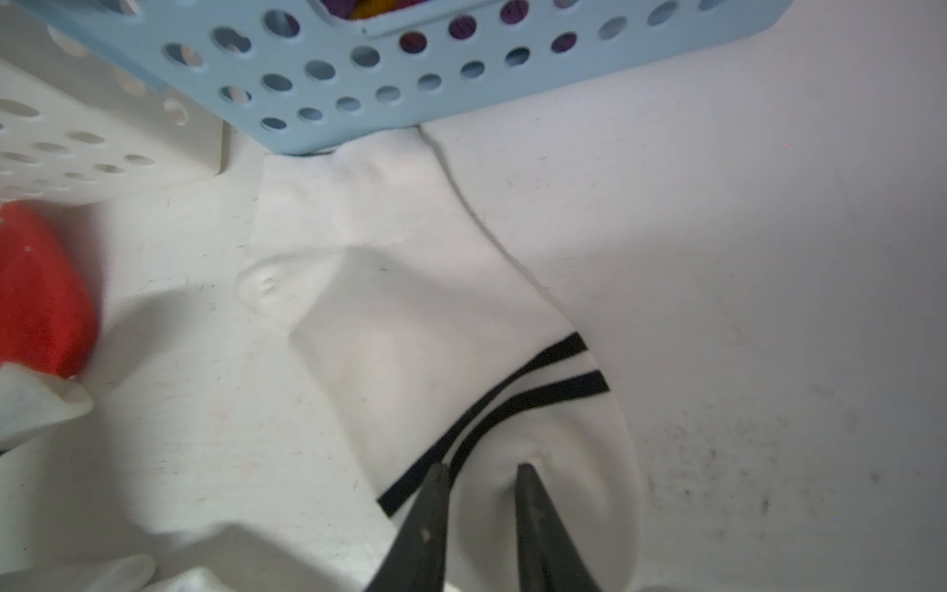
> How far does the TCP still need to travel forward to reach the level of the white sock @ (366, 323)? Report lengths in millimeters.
approx. 42 mm
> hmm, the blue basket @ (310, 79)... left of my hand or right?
left
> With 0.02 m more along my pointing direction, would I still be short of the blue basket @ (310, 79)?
yes
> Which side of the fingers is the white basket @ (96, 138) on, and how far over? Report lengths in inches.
left: 5.2 in
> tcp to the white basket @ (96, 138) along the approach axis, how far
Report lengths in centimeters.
approx. 6.1 cm
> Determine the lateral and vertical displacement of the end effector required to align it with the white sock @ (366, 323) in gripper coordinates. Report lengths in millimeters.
left: 41 mm, up: 24 mm
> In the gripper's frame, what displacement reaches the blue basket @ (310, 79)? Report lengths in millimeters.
left: 52 mm, up: 97 mm, forward: 55 mm
